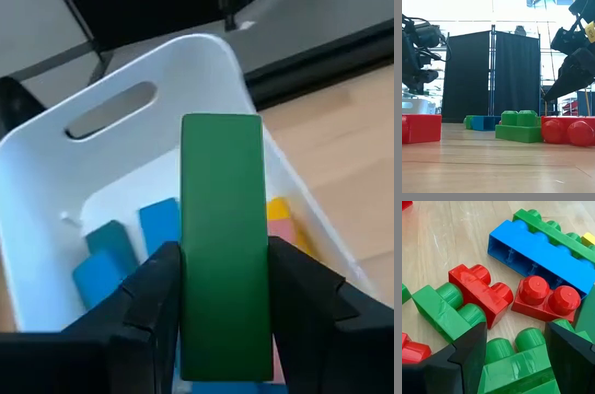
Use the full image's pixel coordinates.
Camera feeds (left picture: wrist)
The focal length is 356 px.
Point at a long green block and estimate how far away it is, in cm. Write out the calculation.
Pixel: (224, 219)
Edges: (181, 247), (267, 247)
Size in pixels = 267 - 181 = 86 px
Physical size ~ 2.3 cm
Distance = focal length * physical size / size in pixels = 356 * 2.3 / 86 = 9.5 cm
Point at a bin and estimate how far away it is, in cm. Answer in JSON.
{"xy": [44, 164], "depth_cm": 20.8}
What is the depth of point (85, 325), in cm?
6.1
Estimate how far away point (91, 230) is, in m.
0.245
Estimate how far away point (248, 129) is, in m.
0.104
